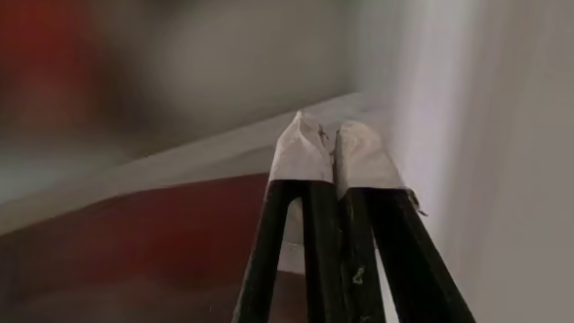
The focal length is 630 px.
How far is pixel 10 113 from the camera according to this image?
0.76 m

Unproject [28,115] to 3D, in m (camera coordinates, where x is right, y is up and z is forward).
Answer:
(-0.314, 0.055, 0.768)

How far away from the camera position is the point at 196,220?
2.902ft

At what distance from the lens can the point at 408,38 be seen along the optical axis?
2.708ft

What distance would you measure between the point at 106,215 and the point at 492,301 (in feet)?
1.63

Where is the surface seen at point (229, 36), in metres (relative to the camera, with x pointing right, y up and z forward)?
(-0.073, 0.159, 0.811)

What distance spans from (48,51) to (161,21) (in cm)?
13.7

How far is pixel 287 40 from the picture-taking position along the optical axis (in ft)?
2.70

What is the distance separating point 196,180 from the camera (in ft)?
2.76

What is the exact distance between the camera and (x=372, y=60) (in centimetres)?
84.2

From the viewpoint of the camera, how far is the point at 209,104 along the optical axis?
84.0 cm

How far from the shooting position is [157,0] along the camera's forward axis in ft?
2.45

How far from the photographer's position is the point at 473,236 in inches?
30.40

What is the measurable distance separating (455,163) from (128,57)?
419mm

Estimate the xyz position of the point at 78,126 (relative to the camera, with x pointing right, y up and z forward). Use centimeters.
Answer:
(-26.2, 4.4, 79.4)

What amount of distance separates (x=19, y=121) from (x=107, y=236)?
19.3 cm

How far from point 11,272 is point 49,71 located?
0.28m

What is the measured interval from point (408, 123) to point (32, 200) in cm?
49.6
